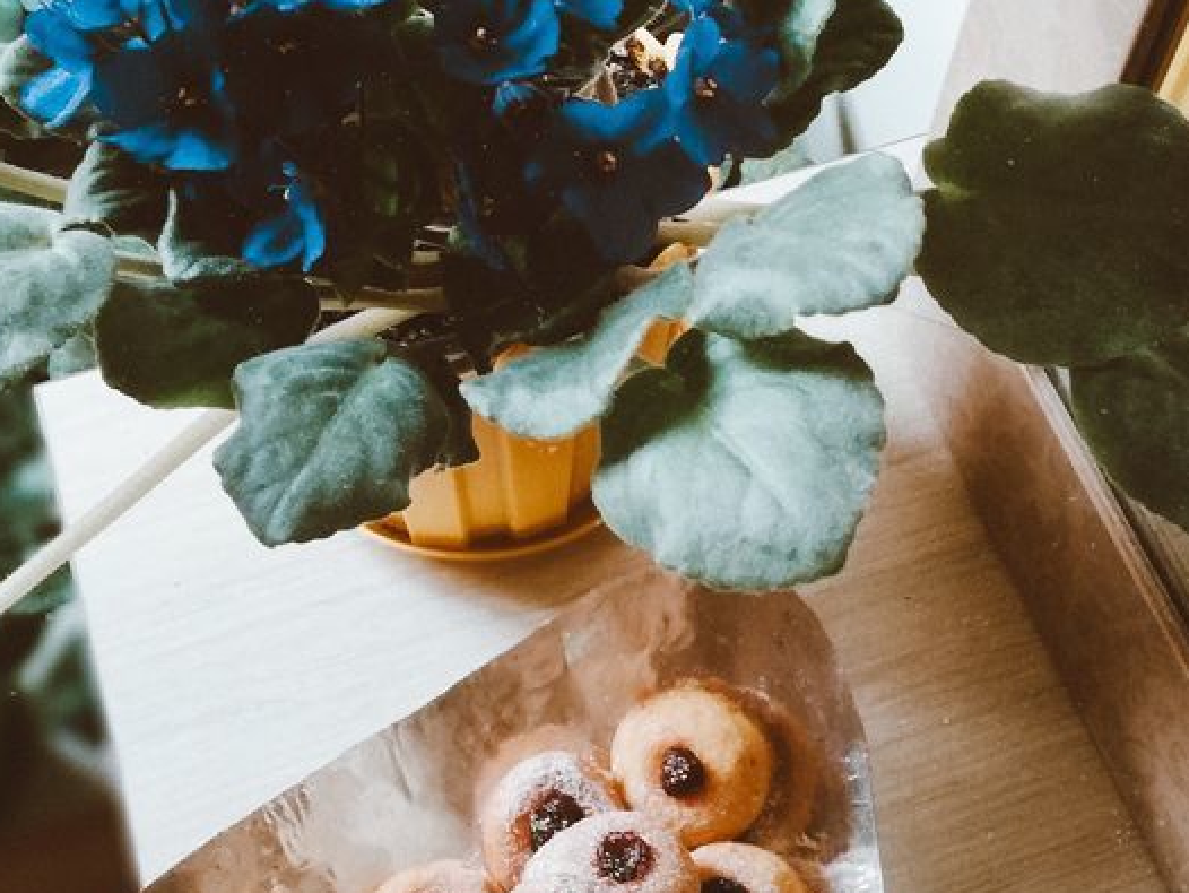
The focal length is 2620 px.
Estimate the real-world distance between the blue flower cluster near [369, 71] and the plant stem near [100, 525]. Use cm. 15.0cm
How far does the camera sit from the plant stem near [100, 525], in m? 0.677m
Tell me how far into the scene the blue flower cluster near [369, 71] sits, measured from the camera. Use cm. 61.8cm
